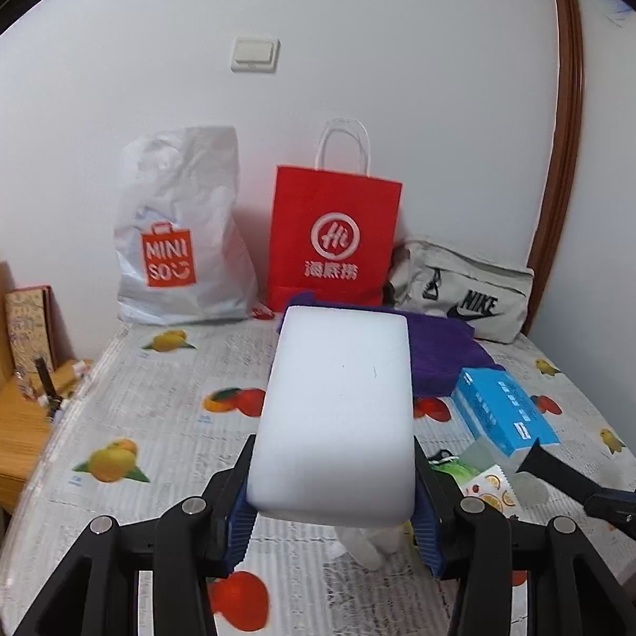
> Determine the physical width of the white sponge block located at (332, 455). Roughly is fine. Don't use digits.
forty-eight millimetres
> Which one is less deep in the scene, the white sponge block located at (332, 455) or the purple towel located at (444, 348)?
the white sponge block
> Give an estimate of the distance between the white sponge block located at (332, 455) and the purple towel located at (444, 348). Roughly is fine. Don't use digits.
five hundred thirty millimetres
